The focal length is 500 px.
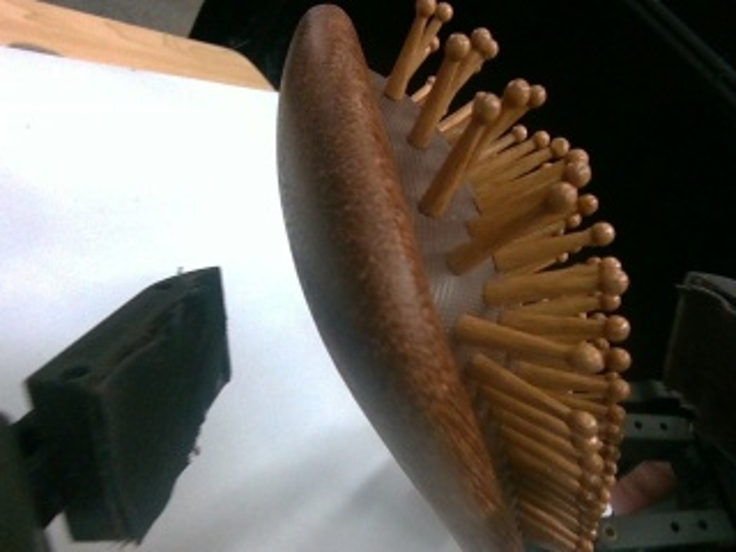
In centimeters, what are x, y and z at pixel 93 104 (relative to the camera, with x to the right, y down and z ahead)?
(-17.9, -11.2, 33.8)

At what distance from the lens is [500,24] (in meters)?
1.069

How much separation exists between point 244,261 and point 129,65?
0.227 m

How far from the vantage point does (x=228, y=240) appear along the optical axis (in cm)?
33.0

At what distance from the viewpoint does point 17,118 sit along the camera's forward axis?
292mm

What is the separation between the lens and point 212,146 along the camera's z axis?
15.30 inches

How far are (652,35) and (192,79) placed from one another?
0.887m

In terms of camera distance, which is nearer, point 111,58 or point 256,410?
point 256,410

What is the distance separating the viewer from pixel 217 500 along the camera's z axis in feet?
0.716

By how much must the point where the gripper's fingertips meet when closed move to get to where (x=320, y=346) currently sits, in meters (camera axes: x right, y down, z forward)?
(-0.047, 0.037, 0.204)

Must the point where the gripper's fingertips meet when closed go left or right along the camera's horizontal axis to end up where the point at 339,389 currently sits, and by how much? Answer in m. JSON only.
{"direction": "left", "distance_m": 0.034}

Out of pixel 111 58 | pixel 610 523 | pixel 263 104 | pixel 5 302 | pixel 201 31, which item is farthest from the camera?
pixel 201 31

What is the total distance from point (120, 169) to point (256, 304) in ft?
0.385

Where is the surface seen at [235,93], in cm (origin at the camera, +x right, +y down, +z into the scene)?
(-12.0, -16.8, 46.7)

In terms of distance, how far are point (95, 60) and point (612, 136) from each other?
0.931 meters

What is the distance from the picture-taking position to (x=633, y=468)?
7.41 inches

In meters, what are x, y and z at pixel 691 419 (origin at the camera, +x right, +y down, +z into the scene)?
(0.124, 0.055, 0.182)

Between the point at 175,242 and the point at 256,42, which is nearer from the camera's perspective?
the point at 175,242

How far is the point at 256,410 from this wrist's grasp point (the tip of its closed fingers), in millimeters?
175

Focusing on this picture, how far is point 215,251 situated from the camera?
1.038ft

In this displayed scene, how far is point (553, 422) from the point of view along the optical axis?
0.277ft

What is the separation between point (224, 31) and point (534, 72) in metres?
0.823

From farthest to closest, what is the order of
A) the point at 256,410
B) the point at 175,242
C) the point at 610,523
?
1. the point at 175,242
2. the point at 256,410
3. the point at 610,523

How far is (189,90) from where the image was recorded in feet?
1.378

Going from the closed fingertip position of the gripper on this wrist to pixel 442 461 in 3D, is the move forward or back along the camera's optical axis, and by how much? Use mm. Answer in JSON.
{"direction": "back", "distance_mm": 40}

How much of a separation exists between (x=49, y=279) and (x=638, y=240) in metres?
1.040

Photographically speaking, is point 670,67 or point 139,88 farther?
point 670,67
